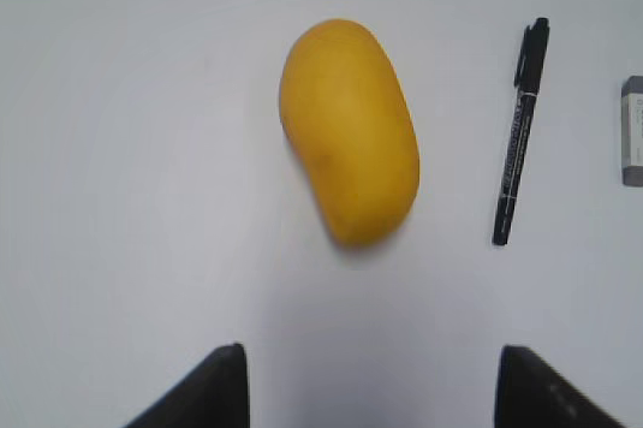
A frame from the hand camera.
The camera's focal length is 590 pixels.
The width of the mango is 0.060 metres.
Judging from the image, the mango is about 0.110 metres long.
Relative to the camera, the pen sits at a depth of 0.352 metres.
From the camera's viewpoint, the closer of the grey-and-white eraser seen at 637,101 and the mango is the mango.
